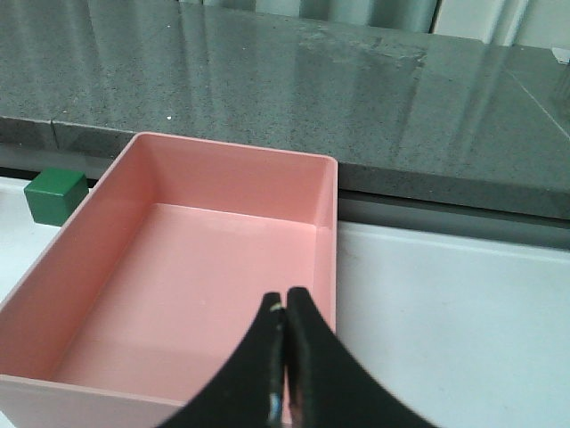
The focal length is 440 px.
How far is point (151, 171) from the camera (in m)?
0.539
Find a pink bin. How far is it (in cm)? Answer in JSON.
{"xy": [141, 298], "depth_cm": 44.5}
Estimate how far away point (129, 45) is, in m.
0.755
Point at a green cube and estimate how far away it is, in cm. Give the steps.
Position in the image: (54, 193)
Edge pixels: (33, 216), (76, 172)
Span in pixels = √((76 - 33)² + (216 - 172)²) = 62 px
Physical span ≈ 7.0 cm
Depth = focal length × physical span / span in pixels = 440 × 7.0 / 62 = 49.7 cm
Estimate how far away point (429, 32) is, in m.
1.082
